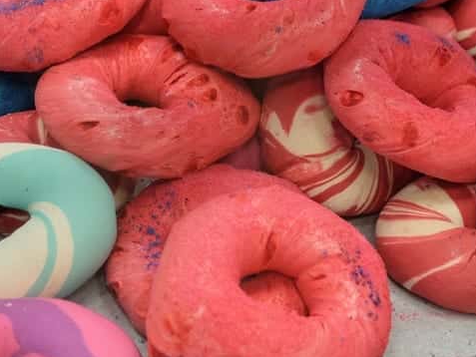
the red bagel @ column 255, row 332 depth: 490 mm
